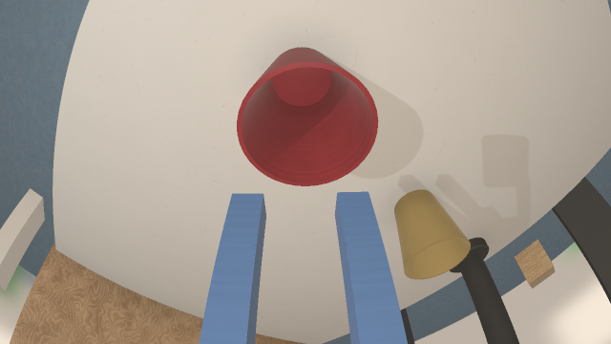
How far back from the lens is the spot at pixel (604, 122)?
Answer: 270 mm
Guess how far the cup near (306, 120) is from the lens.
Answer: 233 mm
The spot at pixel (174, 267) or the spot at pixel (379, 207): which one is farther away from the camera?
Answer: the spot at pixel (174, 267)
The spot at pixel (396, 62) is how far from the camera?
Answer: 230 mm
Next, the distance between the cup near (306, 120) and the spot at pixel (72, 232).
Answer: 479 mm
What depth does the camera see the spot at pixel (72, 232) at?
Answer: 363 mm
